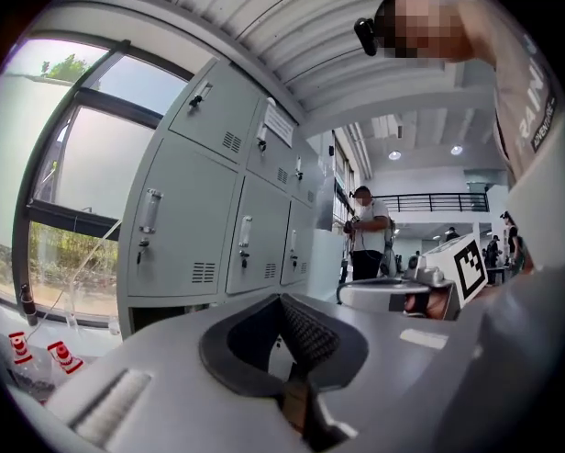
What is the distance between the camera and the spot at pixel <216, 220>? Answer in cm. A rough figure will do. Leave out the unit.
41
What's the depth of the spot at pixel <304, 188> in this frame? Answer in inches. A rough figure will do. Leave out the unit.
33
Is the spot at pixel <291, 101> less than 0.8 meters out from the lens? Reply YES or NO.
NO
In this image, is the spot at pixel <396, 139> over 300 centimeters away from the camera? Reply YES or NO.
YES
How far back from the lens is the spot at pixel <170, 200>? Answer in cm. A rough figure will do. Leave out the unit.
30
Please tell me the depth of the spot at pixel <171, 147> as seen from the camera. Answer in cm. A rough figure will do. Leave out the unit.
29
